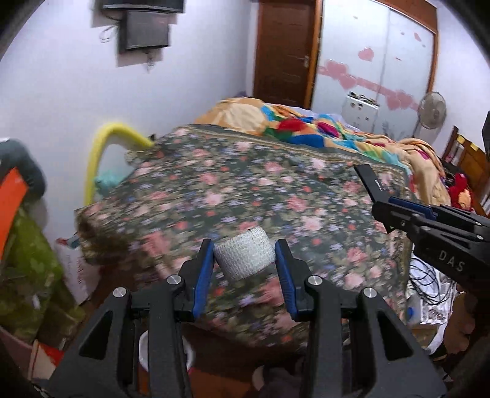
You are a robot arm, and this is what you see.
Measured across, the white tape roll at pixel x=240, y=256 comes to 31 mm.
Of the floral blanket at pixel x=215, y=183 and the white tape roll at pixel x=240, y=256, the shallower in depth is the white tape roll.
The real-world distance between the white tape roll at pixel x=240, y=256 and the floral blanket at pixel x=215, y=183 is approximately 466 mm.
